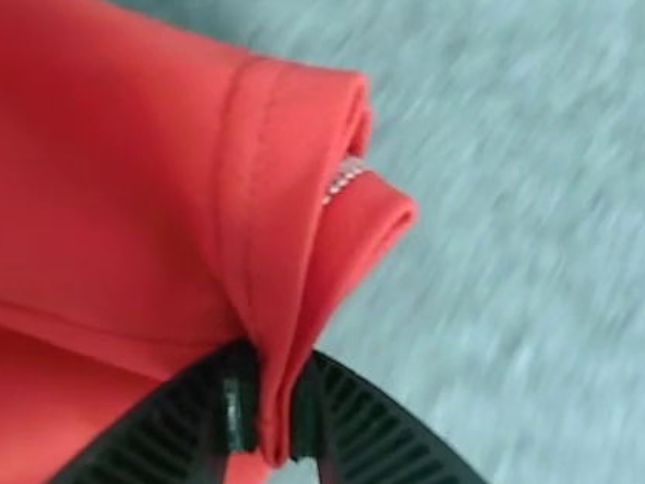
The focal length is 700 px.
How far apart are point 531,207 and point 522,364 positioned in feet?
0.142

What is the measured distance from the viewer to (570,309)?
0.192 meters

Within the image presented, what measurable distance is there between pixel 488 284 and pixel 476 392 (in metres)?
0.029

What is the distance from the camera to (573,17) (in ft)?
0.645

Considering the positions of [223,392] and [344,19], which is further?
[344,19]

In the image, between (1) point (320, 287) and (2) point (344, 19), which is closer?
(1) point (320, 287)

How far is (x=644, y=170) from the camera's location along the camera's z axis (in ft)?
0.642

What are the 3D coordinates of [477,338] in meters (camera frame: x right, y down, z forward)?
(0.042, 0.026, 0.190)

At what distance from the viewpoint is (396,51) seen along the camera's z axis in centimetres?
19.3

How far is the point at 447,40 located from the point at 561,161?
0.046 m

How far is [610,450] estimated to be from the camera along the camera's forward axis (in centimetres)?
19.1

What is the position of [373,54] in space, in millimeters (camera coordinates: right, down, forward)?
(14, -52, 193)

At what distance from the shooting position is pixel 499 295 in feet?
0.627

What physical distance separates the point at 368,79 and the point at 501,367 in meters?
0.087

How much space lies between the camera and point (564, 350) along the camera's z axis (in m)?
0.192

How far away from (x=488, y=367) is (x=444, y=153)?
60 mm

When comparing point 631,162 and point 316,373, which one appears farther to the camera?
point 631,162

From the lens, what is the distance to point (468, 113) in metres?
0.193

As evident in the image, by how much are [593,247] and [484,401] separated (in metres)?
0.053

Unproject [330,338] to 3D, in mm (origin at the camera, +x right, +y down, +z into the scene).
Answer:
(2, 26, 188)

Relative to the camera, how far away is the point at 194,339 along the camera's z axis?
5.59 inches
